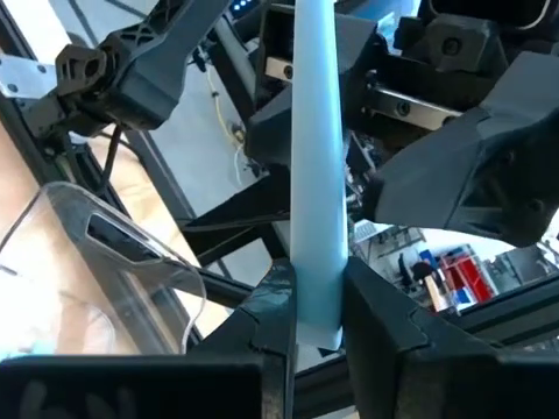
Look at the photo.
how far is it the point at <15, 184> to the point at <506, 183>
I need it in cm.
39.8 centimeters
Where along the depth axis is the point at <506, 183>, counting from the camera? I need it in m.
0.129 meters
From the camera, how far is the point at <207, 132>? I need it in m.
3.003 meters
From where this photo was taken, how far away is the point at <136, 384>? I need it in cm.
3.5 centimeters
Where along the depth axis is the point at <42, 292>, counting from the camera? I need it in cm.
32.7 centimeters
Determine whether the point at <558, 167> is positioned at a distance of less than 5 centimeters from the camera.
no
